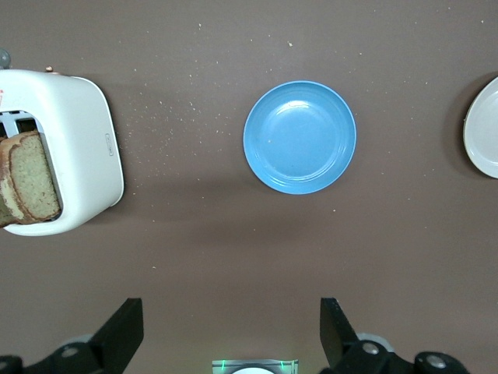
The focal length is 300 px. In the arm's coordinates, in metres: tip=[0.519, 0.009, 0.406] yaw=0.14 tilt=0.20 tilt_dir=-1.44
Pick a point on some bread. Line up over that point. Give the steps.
Bread: at (28, 194)
Spot straight below the gripper: (246, 161)
Gap right in the picture ≈ -0.255 m
Gap up in the picture ≈ 0.006 m (as if seen from straight overhead; perspective puts the point's pixel below the landing spot)
Picture right, in the arm's axes = (cos(yaw), sin(yaw)) = (cos(0.14), sin(0.14)) = (0.990, 0.140)
Picture up, in the arm's axes = (-sin(yaw), cos(yaw)) = (-0.140, 0.990)
Move = gap right · picture right + gap up · picture up = -0.255 · (0.990, 0.140) + 0.006 · (-0.140, 0.990) = (-0.253, -0.030) m
New position = tip + move = (0.519, 0.009) + (-0.253, -0.030) = (0.266, -0.021) m
Distance to move = √((-0.253)² + (-0.030)²) = 0.255 m
Lined up before moving (within 0.02 m)? 0.255 ≥ 0.02, so no
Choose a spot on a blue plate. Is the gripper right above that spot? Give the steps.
Blue plate: at (299, 132)
Spot straight below the gripper: (246, 161)
Gap right in the picture ≈ 0.098 m
Gap up in the picture ≈ 0.052 m
Picture right, in the arm's axes = (cos(yaw), sin(yaw)) = (cos(0.14), sin(0.14)) = (0.990, 0.140)
Picture up, in the arm's axes = (-sin(yaw), cos(yaw)) = (-0.140, 0.990)
Move = gap right · picture right + gap up · picture up = 0.098 · (0.990, 0.140) + 0.052 · (-0.140, 0.990) = (0.090, 0.065) m
New position = tip + move = (0.519, 0.009) + (0.090, 0.065) = (0.609, 0.074) m
Distance to move = √(0.090² + 0.065²) = 0.111 m
Lined up (within 0.02 m)? 0.111 ≥ 0.02, so no
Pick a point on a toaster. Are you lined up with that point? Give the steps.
Toaster: at (66, 107)
Spot straight below the gripper: (246, 161)
Gap right in the picture ≈ -0.238 m
Gap up in the picture ≈ 0.104 m
Picture right, in the arm's axes = (cos(yaw), sin(yaw)) = (cos(0.14), sin(0.14)) = (0.990, 0.140)
Picture up, in the arm's axes = (-sin(yaw), cos(yaw)) = (-0.140, 0.990)
Move = gap right · picture right + gap up · picture up = -0.238 · (0.990, 0.140) + 0.104 · (-0.140, 0.990) = (-0.250, 0.070) m
New position = tip + move = (0.519, 0.009) + (-0.250, 0.070) = (0.269, 0.079) m
Distance to move = √((-0.250)² + 0.070²) = 0.260 m
Lined up (within 0.02 m)? 0.260 ≥ 0.02, so no
